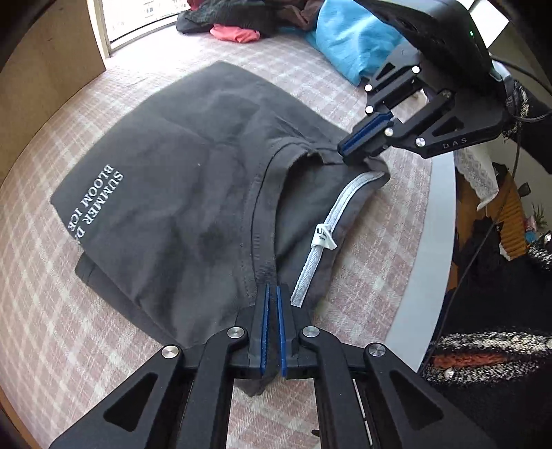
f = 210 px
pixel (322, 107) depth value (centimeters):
24.9
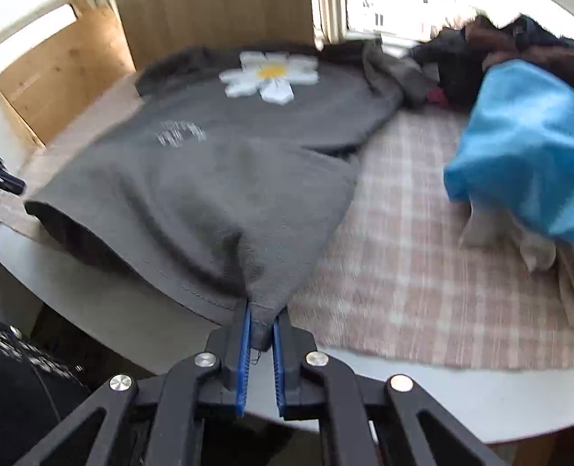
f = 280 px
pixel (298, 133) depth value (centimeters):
34.2
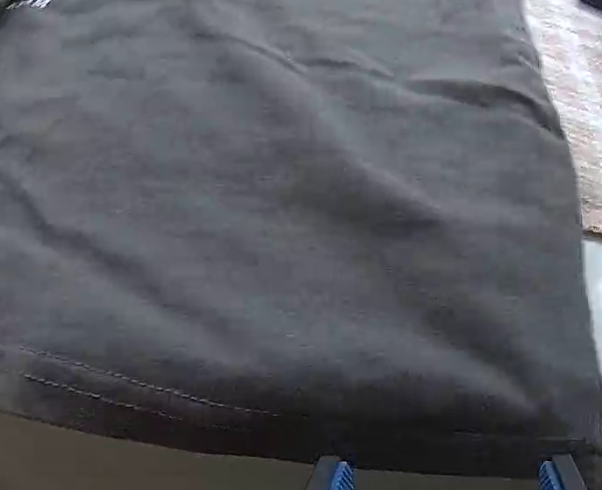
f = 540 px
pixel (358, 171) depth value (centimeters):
18.1
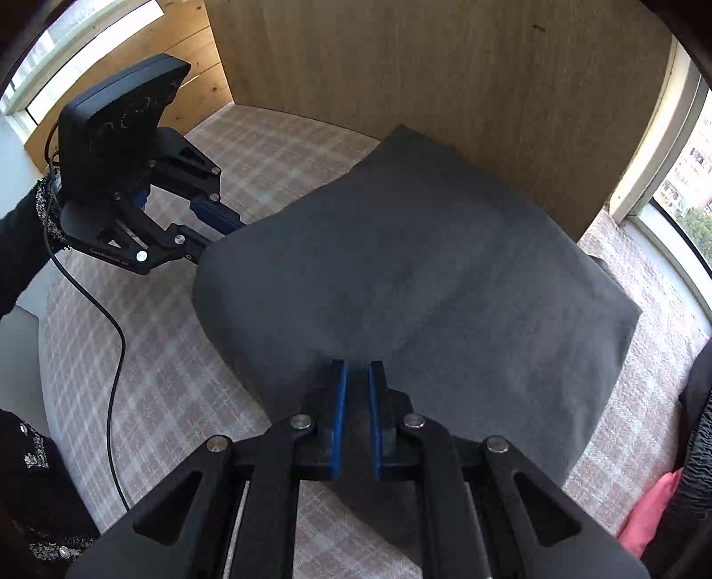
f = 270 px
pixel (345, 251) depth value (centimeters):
16.2
